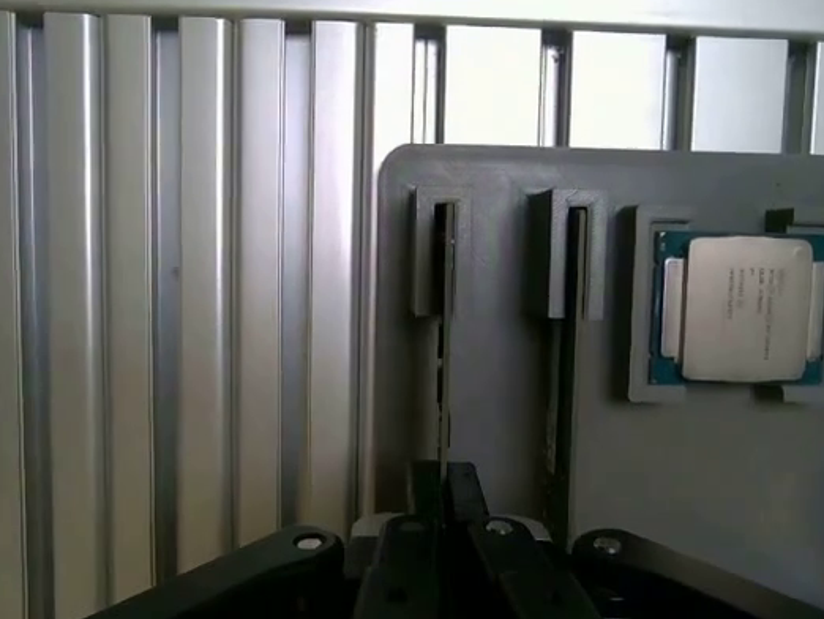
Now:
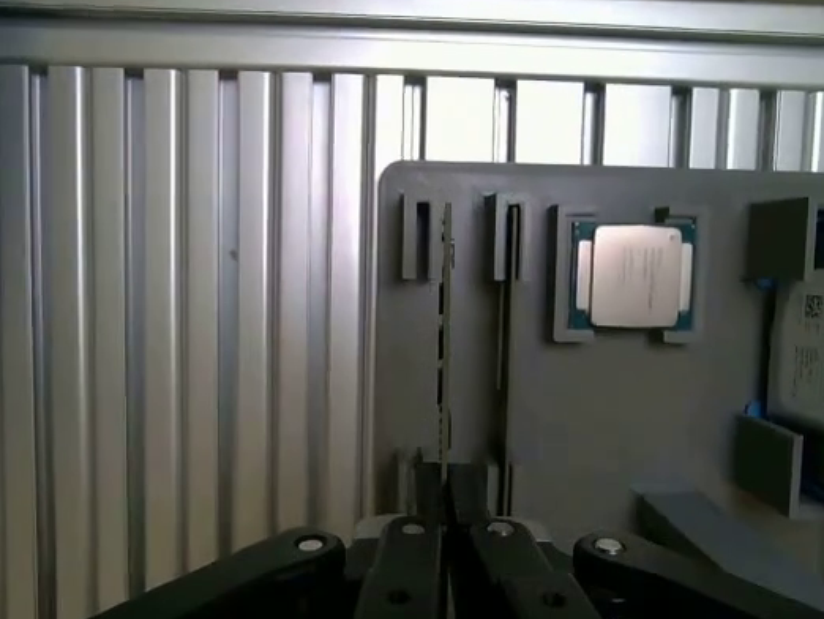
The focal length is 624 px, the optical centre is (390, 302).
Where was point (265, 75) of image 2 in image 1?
[218, 22]
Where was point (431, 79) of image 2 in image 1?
[453, 29]
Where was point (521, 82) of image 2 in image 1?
[579, 34]
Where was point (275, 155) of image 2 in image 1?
[233, 135]
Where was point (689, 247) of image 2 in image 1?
[821, 267]
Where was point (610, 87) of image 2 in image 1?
[702, 41]
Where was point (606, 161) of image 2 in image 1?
[698, 143]
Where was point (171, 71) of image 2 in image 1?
[83, 16]
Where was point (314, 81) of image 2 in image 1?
[288, 31]
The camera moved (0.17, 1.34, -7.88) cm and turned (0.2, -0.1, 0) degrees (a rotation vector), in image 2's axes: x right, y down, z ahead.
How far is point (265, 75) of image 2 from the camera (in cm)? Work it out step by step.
In image 1: (218, 22)
Lens distortion: small
Corrected for the turn = (218, 22) rotated by (-0.2, 0.1, 0) degrees = (219, 25)
Disparity in y = 25 − 75 = -50 px
Pixels from centre = 25 − 302 = -277 px
Depth = (focal length × move down − pixels from centre × move ahead) ÷ disparity = (624 × 1.34 − (-277) × (-7.88)) ÷ (-50) = (836.16 − 2182.76) ÷ (-50) = -1346.6 ÷ (-50) = 26.9 cm
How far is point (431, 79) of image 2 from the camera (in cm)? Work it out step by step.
In image 1: (453, 29)
Lens distortion: small
Corrected for the turn = (453, 29) rotated by (-0.2, 0.1, 0) degrees = (454, 32)
Disparity in y = 32 − 79 = -47 px
Pixels from centre = 32 − 302 = -270 px
Depth = (focal length × move down − pixels from centre × move ahead) ÷ disparity = (624 × 1.34 − (-270) × (-7.88)) ÷ (-47) = (836.16 − 2127.6) ÷ (-47) = -1291.44 ÷ (-47) = 27.5 cm
